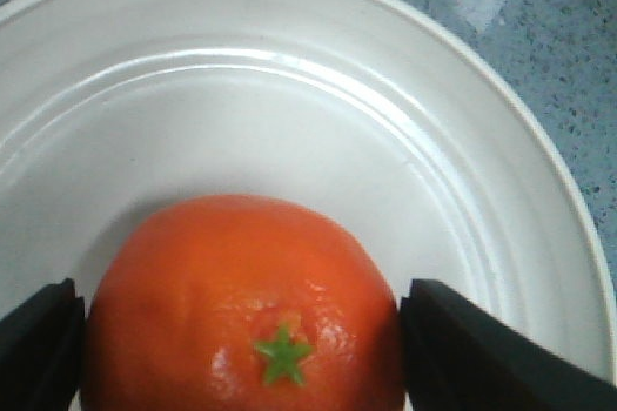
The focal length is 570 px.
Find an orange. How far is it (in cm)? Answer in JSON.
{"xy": [247, 343], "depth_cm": 9.6}
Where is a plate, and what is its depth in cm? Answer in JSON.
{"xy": [219, 73], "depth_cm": 16.7}
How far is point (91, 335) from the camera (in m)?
0.109
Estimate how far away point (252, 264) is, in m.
0.102
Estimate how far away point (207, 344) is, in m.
0.096
